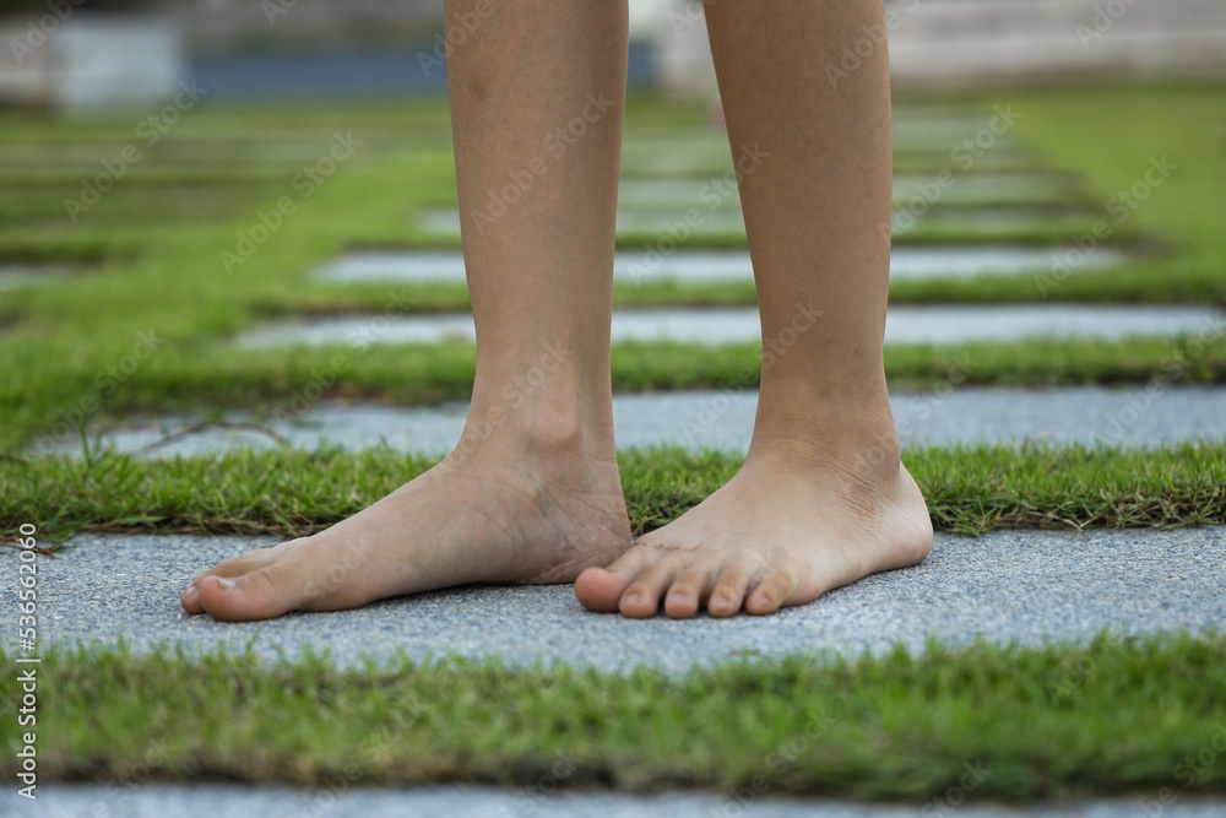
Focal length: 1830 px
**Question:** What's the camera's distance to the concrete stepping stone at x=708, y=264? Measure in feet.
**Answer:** 6.7 feet

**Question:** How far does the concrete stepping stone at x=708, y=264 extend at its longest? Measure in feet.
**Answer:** 2.9 feet

